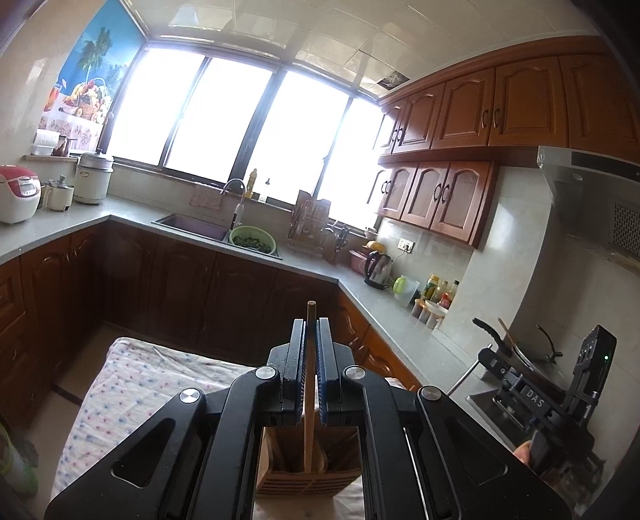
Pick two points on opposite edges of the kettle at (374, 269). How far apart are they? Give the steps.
Actual span ≈ 17.6 cm
Endpoints: (364, 268), (390, 271)
Span in the image = √((390 - 364)² + (271 - 268)²) = 26 px
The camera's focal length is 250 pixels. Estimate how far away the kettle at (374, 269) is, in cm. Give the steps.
Depth = focal length × actual span / span in the image = 250 × 17.6 / 26 = 169.2 cm
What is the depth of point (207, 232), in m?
1.570
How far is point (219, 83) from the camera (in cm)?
158.4
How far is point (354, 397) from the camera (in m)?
0.070
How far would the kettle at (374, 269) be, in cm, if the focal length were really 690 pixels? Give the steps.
Depth = focal length × actual span / span in the image = 690 × 17.6 / 26 = 467.1 cm
